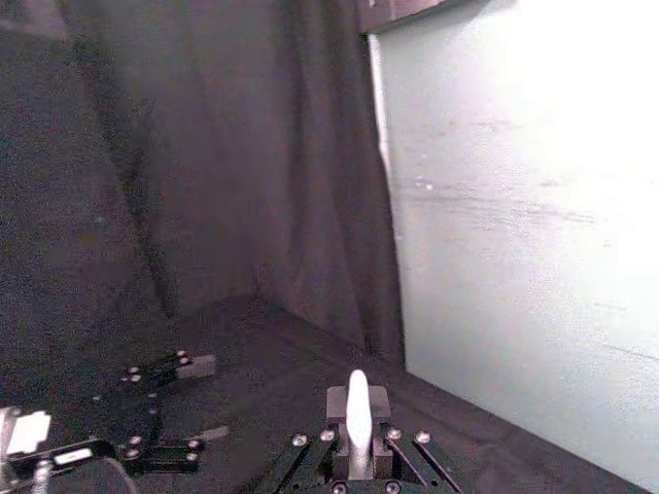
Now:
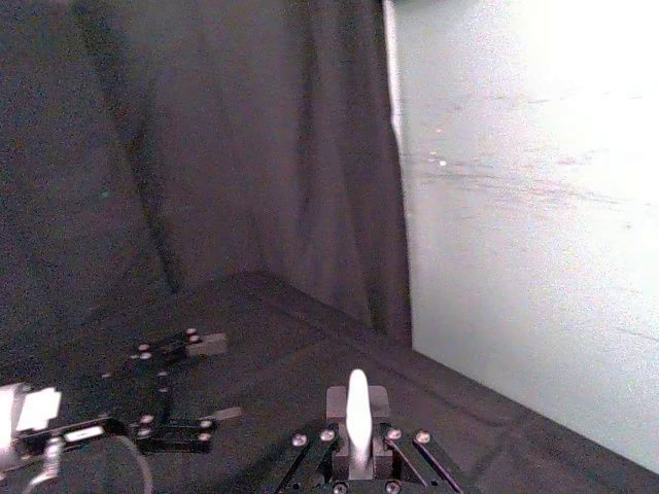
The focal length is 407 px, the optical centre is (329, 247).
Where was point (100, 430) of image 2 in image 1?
[88, 452]
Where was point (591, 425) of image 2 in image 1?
[585, 445]
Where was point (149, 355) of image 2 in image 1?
[139, 377]
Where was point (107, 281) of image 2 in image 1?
[101, 306]
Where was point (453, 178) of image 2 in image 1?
[440, 201]
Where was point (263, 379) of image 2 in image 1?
[254, 400]
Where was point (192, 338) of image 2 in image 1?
[182, 360]
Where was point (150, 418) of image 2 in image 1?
[139, 439]
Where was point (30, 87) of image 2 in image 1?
[30, 119]
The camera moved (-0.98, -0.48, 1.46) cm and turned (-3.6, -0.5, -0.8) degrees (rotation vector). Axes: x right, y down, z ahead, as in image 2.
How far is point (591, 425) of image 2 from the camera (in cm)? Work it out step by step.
Match in image 1: (585, 445)
Lens distortion: small
Without the rotation = (585, 445) rotated by (3.6, 0.5, 0.8) degrees = (580, 419)
Parallax in x = 580 − 591 = -11 px
Pixels from centre = 580 − 329 = 251 px
Depth = (focal length × move right − pixels from centre × move ahead) / parallax = (407 × (-0.98) − 251 × 1.46) / (-11) = (-398.86 − 366.46) / (-11) = -765.32 / (-11) = 69.6 cm
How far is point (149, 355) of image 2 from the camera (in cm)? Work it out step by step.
Match in image 1: (139, 377)
Lens distortion: small
Without the rotation = (139, 377) rotated by (3.6, 0.5, 0.8) degrees = (145, 346)
Parallax in y = 346 − 355 = -9 px, too small to triangulate
Estimated depth ≈ 34.8 cm
